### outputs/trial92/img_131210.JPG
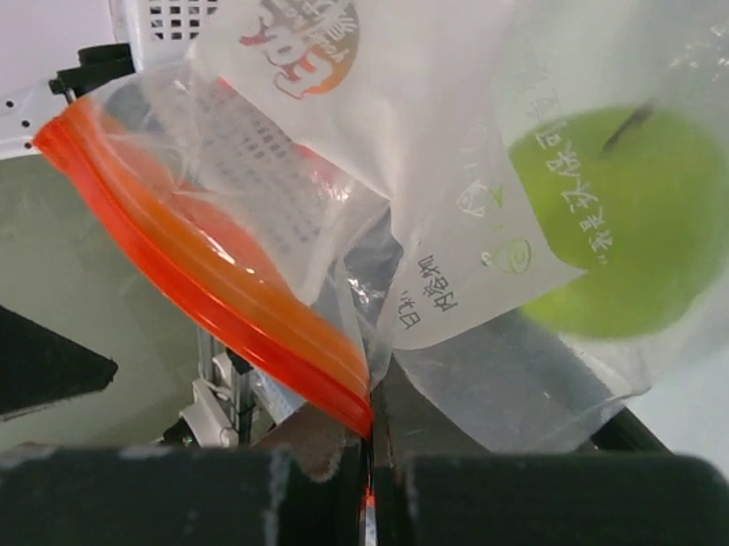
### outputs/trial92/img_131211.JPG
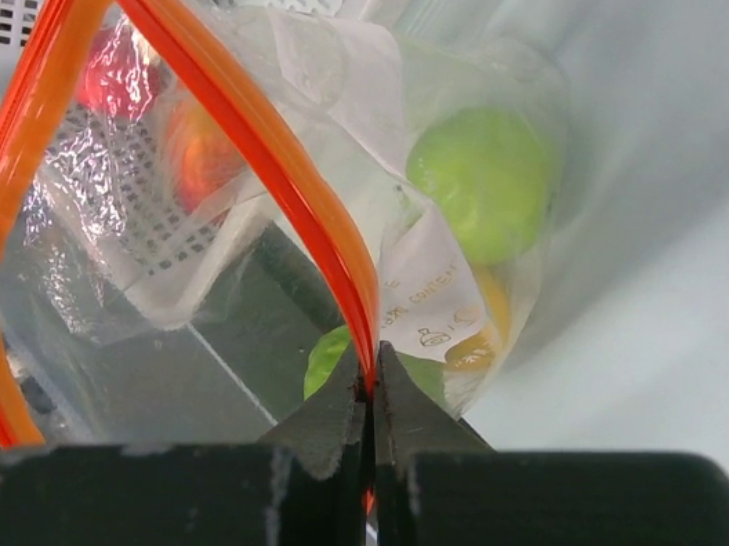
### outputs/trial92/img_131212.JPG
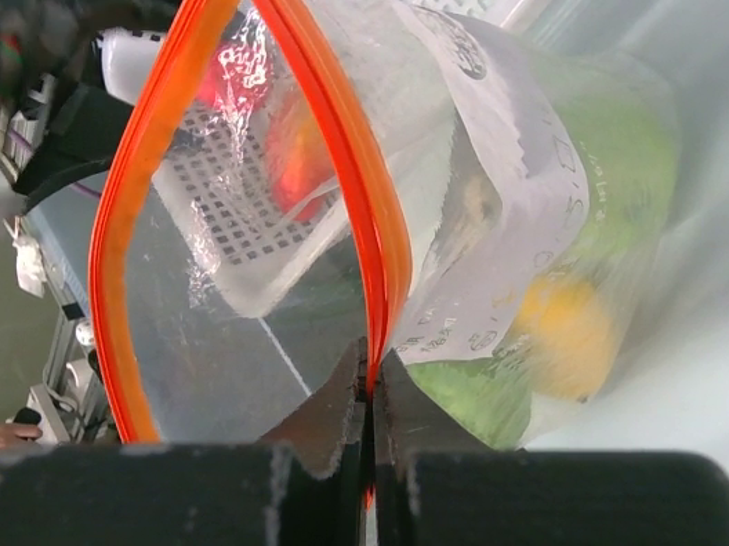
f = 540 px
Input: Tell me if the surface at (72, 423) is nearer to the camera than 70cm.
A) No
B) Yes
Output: A
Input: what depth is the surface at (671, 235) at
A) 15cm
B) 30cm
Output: B
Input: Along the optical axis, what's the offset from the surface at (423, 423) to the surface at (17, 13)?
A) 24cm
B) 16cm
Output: B
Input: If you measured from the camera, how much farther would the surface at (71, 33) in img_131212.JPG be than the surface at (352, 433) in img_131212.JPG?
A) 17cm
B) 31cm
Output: A
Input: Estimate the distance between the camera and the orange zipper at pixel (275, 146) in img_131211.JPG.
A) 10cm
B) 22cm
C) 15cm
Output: A
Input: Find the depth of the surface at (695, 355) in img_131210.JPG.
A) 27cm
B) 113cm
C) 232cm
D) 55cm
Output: A
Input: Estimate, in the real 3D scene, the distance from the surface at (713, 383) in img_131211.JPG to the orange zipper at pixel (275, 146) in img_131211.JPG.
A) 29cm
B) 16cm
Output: A
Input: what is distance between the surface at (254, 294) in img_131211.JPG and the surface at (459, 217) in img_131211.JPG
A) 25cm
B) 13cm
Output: A
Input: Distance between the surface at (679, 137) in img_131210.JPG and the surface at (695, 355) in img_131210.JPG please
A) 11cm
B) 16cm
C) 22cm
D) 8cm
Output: A
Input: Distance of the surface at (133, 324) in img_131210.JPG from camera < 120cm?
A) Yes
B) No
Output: B
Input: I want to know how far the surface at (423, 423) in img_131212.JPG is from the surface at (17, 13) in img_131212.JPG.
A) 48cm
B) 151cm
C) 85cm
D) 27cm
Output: D
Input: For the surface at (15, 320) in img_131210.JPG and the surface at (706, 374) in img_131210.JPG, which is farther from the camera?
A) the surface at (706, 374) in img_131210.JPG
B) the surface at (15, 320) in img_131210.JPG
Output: A
